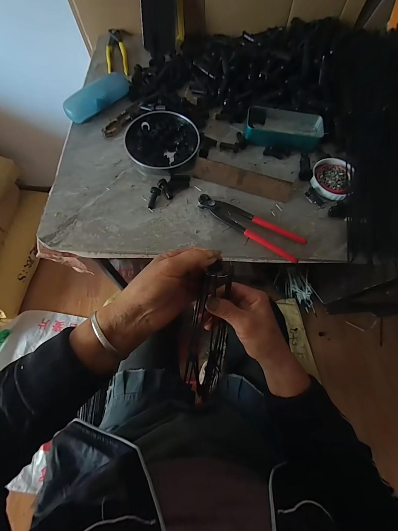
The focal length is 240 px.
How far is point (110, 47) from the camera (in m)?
0.57
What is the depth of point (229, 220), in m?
0.41
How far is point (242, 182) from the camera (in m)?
0.43
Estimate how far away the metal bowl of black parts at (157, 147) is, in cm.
46.1
